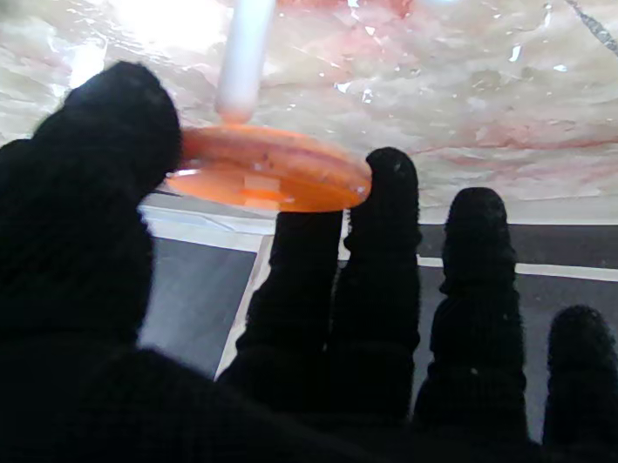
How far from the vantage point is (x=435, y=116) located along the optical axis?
1.155 feet

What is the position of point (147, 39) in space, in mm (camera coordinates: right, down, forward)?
(-99, -119, 296)

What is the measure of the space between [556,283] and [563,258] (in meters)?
0.029

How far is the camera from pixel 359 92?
1.084 ft

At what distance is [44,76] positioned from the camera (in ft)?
1.232

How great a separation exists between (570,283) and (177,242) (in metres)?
0.790

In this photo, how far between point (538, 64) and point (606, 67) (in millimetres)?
36

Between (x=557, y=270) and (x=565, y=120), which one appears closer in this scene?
(x=565, y=120)

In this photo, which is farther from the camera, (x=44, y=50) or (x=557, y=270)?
(x=557, y=270)

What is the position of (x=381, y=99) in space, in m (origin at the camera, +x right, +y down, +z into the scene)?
(0.053, -0.095, 0.338)

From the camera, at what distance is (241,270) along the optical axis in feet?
3.386

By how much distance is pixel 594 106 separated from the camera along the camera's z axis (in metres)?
0.300

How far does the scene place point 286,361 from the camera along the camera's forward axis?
0.130 metres

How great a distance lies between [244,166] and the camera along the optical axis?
10.4cm

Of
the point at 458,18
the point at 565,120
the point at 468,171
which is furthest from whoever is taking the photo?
the point at 468,171

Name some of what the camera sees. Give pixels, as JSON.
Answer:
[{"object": "orange ring", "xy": [267, 169]}]

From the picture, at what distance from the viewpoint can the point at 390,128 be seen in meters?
0.388

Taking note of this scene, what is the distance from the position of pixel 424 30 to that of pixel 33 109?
0.380m
